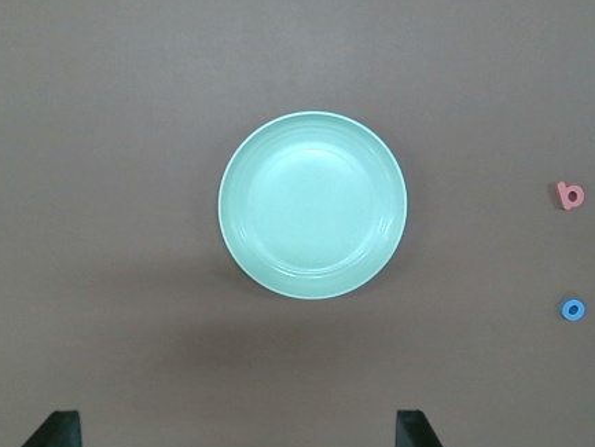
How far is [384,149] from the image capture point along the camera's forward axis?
1.812 ft

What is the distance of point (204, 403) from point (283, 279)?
0.176m

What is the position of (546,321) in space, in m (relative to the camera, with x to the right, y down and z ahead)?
(0.283, 0.111, 0.618)

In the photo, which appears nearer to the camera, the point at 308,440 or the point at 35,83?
the point at 35,83

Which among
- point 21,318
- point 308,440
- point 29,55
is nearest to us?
point 29,55

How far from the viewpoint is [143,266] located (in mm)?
582

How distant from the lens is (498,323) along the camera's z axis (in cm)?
61.5

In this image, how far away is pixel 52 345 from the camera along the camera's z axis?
0.589 m

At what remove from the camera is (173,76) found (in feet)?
1.817

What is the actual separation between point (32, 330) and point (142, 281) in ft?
0.455

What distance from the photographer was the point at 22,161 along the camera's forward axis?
1.828 ft

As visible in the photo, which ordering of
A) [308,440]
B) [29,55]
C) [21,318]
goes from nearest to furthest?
1. [29,55]
2. [21,318]
3. [308,440]

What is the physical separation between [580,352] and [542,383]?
5.6cm

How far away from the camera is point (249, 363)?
605 millimetres

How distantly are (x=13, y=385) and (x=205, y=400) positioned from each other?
0.221 m

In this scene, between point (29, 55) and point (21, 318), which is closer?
point (29, 55)

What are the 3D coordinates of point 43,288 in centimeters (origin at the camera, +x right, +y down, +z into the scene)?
(-28.3, 7.2, 57.9)

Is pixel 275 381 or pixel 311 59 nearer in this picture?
pixel 311 59

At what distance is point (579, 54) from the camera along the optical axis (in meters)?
0.575

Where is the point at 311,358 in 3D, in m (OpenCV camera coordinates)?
(0.015, 0.153, 0.608)

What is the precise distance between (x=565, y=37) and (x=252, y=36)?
1.087ft

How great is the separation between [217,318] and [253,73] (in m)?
0.270

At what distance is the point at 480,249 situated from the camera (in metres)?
0.601
